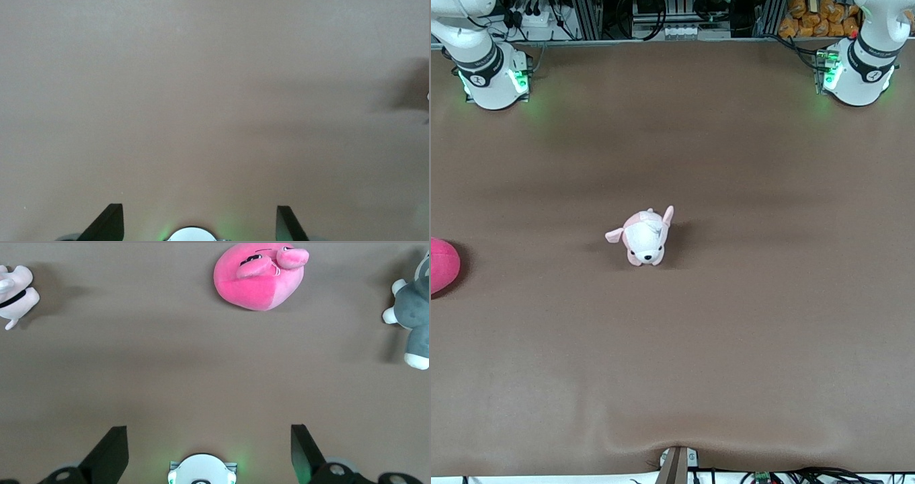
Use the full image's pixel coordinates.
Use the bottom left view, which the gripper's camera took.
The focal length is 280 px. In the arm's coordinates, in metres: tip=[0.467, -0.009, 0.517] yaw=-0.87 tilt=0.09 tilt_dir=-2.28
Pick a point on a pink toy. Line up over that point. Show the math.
Pink toy: pixel (258, 273)
Spot straight below the gripper: (217, 309)
Error right in the image ≈ 0.076 m
Error up in the image ≈ 0.085 m
Image right, in the arm's axes = (cos(yaw), sin(yaw)) = (cos(-0.87), sin(-0.87)) = (0.645, -0.764)
Image up, in the arm's axes = (-sin(yaw), cos(yaw)) = (0.764, 0.645)
Move = error right × image right + error up × image up = 0.076 × (0.645, -0.764) + 0.085 × (0.764, 0.645) = (0.114, -0.003) m
Target = tip + move = (0.467, -0.009) + (0.114, -0.003) = (0.581, -0.012) m
Distance to move = √(0.114² + (-0.003)²) = 0.114 m
Lined up before the move (within 0.02 m)? 0.114 ≥ 0.02, so no
